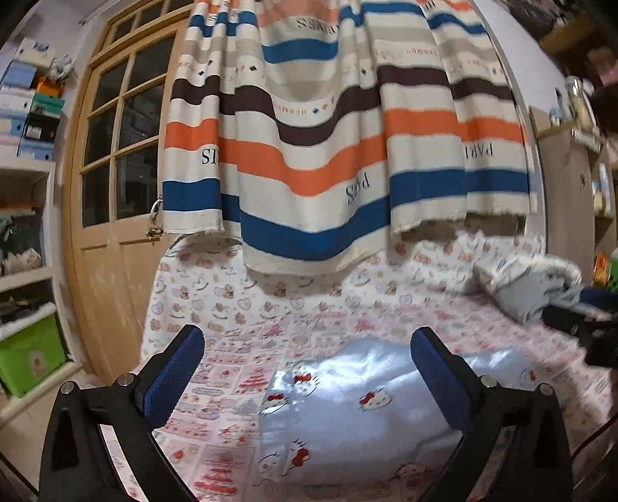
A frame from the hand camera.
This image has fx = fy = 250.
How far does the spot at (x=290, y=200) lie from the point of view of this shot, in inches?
Approximately 18.0 in
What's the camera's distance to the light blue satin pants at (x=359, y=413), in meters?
Approximately 0.175 m
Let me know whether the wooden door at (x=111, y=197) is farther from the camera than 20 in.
Yes
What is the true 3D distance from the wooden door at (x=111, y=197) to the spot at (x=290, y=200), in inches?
Approximately 34.2 in
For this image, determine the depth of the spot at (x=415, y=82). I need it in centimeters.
Approximately 40.2 cm
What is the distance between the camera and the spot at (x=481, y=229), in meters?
Approximately 0.547 m
